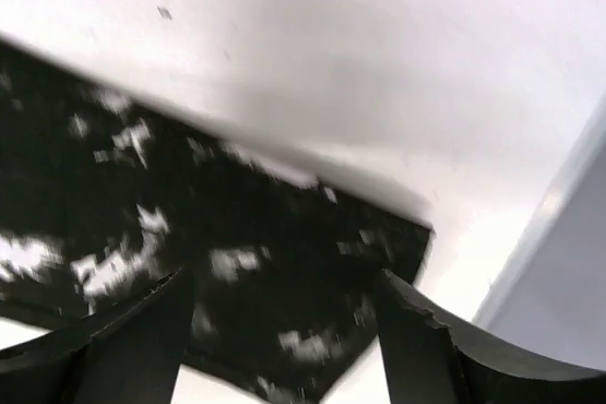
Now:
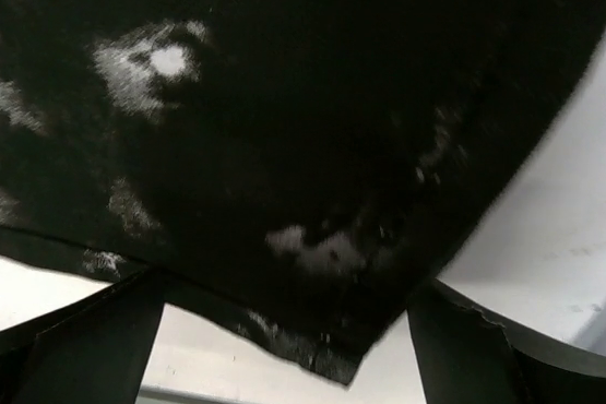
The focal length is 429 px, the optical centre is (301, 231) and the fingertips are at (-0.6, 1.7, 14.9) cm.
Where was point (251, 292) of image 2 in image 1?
[261, 366]
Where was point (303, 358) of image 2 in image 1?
[286, 403]
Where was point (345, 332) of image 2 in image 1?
[313, 388]
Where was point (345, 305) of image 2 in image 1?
[315, 373]
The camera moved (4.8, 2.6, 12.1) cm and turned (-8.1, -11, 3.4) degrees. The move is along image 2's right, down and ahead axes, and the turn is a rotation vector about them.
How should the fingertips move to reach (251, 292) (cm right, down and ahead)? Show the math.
Match in image 1: (261, 366)
Lens distortion: small
Without the rotation = (261, 366) rotated by (8.1, 11, -3.4) degrees = (350, 301)
Disparity in x = 350 - 251 = 99 px
Pixels from centre = 350 - 301 = 49 px
Depth = (focal length * move right - pixels from centre * move ahead) / disparity = (429 * 4.8 - 49 * 12.1) / 99 = (2059.2 - 592.9) / 99 = 1466.3 / 99 = 14.8 cm
Right of the camera = (x - centre x) * depth / focal length = (251 - 301) * 14.8 / 429 = -1.7 cm
Down from the camera = (y - centre y) * depth / focal length = (292 - 231) * 14.8 / 429 = 2.1 cm
Offset = (right, down, depth) - fingertips = (-1.7, 2.1, 14.8) - (-0.6, 1.7, 14.9) = (-1.1, 0.4, -0.1) cm
Would closing now pinch that exact spot? yes
